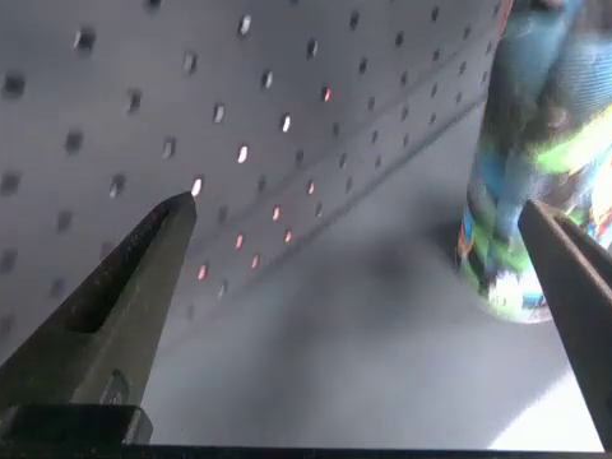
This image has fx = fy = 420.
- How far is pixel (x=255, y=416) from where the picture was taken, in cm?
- 22.2 cm
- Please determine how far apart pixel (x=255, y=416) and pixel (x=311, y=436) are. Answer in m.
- 0.032 m
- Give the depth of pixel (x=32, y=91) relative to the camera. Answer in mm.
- 134 mm
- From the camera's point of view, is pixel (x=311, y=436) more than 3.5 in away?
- yes
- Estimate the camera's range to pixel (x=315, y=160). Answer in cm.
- 23.2 cm
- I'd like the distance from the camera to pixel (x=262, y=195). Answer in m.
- 0.224 m
